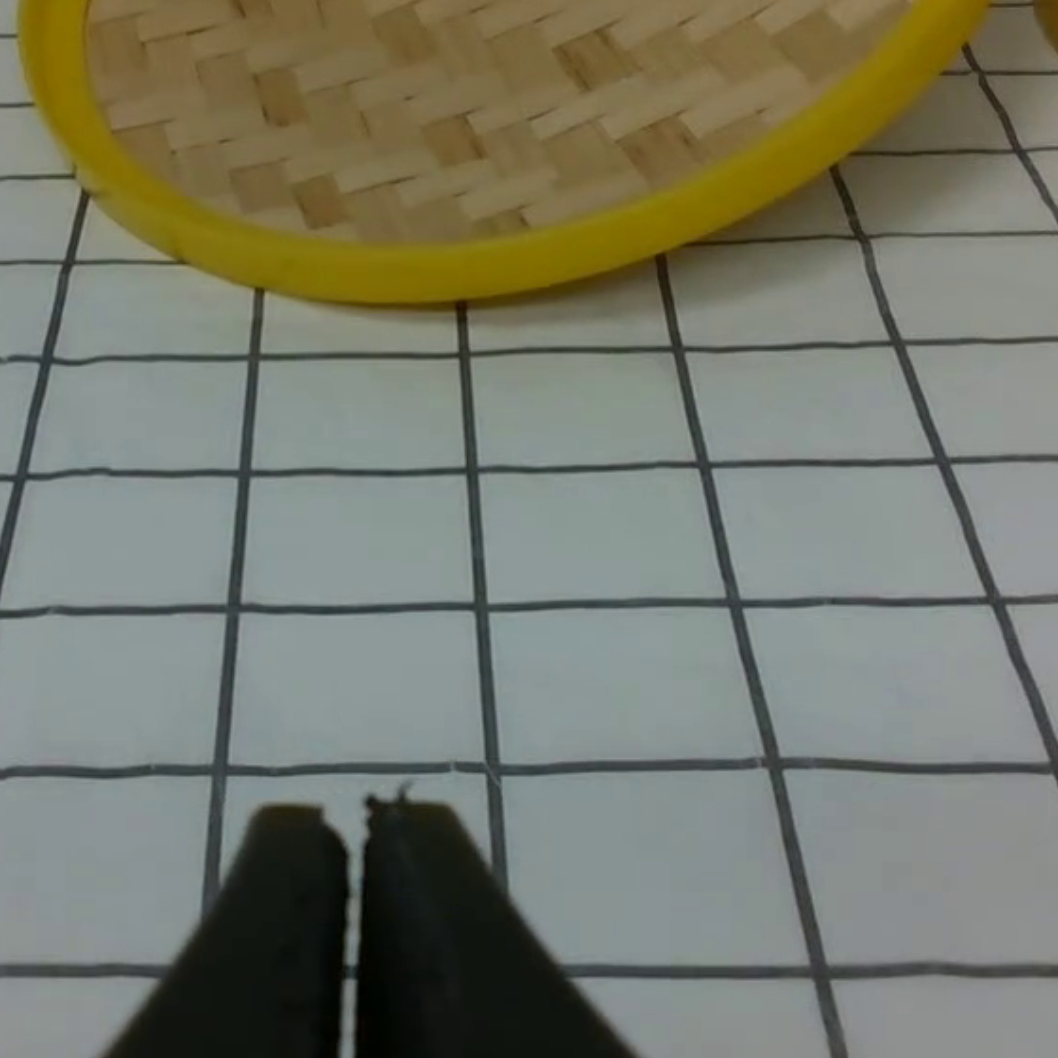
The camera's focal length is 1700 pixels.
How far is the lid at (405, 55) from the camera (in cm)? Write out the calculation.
Actual size ≈ 23.4 cm
Opposite edges: (21, 55), (956, 55)
Size in pixels = 956 − 21 = 935 px
Distance = focal length × actual size ÷ size in pixels = 1700 × 23.4 ÷ 935 = 42.5 cm
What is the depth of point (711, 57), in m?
0.417
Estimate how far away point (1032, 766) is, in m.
0.292
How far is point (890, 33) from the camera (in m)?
0.385
